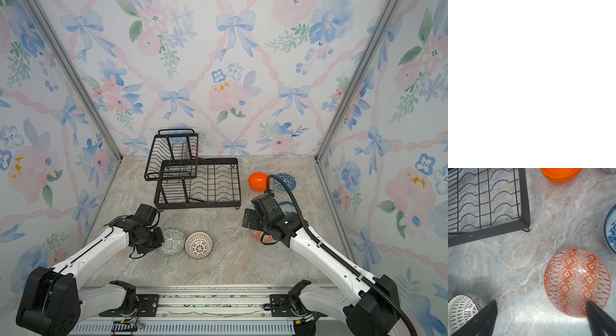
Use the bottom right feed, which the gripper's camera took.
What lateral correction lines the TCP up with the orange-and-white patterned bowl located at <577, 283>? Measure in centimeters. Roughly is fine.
8 cm right
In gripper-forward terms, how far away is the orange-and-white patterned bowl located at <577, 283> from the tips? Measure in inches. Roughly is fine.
4 in
